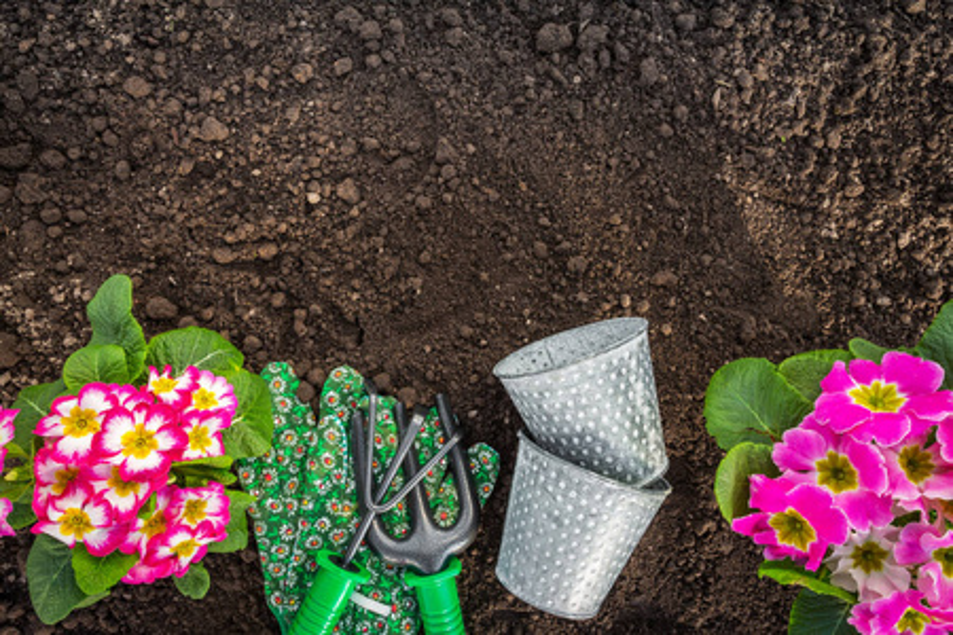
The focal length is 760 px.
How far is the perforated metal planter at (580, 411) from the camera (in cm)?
51.8
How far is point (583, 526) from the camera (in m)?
0.53
